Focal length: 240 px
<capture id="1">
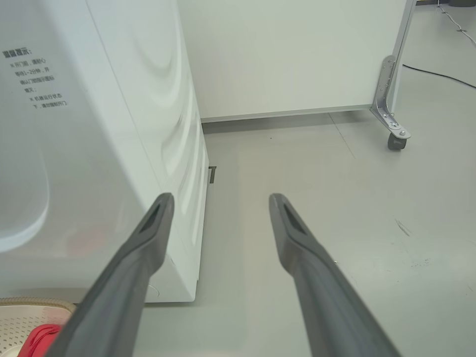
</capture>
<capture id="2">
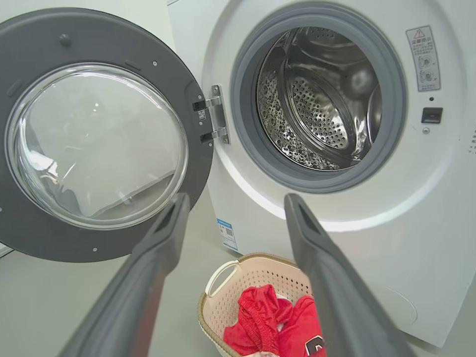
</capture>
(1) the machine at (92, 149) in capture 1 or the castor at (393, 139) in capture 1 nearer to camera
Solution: The machine.
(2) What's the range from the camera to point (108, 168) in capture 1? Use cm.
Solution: 23.4 centimeters.
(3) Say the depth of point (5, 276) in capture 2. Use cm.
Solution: 90.1 centimeters.
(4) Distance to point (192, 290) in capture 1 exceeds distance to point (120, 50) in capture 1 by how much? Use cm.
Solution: 20.4 centimeters.
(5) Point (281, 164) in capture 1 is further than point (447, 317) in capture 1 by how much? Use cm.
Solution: 37.4 centimeters.
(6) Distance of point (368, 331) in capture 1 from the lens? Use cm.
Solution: 5.6 centimeters.
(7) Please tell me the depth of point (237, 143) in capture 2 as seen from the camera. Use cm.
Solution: 61.5 centimeters.
